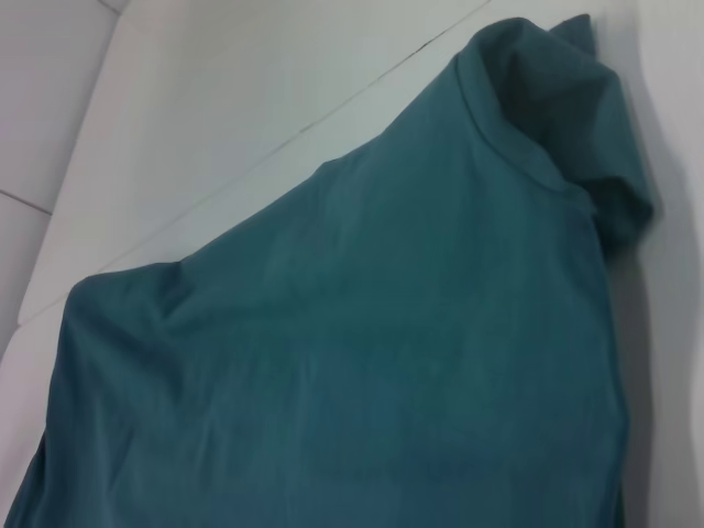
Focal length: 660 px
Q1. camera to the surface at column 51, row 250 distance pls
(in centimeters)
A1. 89.8

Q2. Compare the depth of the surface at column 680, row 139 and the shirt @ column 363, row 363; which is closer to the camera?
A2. surface at column 680, row 139

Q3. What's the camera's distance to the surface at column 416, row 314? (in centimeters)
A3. 31.8

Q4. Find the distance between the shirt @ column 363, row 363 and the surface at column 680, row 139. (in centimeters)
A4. 17.1

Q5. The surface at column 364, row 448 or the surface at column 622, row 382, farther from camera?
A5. surface at column 364, row 448

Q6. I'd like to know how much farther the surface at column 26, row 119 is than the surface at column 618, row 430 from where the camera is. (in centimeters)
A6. 77.6

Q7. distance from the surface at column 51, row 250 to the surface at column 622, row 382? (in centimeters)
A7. 83.6

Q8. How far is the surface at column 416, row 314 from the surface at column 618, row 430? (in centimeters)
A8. 11.7

